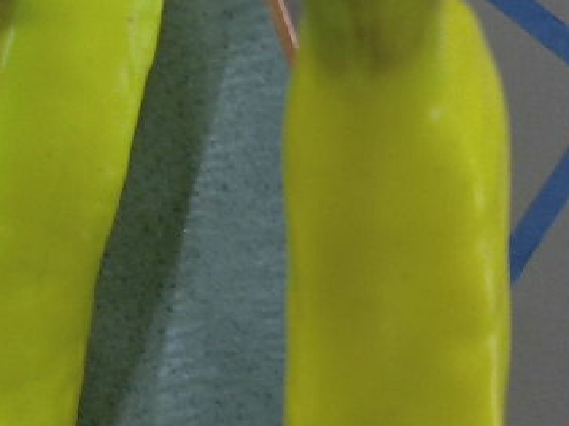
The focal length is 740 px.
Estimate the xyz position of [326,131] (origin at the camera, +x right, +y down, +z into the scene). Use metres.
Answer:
(0.006, -0.012, 0.112)

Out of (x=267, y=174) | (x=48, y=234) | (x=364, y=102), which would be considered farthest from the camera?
(x=267, y=174)

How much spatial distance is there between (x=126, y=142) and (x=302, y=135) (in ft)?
0.17

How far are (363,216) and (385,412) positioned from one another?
30 mm

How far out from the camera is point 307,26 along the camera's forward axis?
119mm

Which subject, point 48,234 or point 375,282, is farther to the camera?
point 48,234

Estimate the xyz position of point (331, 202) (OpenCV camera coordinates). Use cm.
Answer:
(0.7, -0.2, 11.2)

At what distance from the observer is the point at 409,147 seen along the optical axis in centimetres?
11.0

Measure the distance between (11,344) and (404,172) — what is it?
0.270ft

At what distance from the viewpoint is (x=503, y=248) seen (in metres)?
0.12

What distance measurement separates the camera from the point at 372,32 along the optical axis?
109 mm

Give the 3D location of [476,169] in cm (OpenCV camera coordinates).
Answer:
(3.0, -0.7, 11.3)

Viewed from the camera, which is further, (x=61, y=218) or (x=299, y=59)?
(x=61, y=218)

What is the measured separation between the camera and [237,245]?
0.18m

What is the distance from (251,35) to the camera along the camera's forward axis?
175mm

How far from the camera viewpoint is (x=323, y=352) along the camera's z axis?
114 mm

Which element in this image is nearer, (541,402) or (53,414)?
(53,414)

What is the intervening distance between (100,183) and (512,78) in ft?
0.47

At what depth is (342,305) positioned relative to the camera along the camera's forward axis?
0.369 ft

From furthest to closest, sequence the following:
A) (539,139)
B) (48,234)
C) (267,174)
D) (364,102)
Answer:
(539,139) > (267,174) > (48,234) > (364,102)

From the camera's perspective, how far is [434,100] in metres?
0.11

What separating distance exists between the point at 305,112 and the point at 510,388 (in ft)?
0.52

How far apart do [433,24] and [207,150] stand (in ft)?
0.27
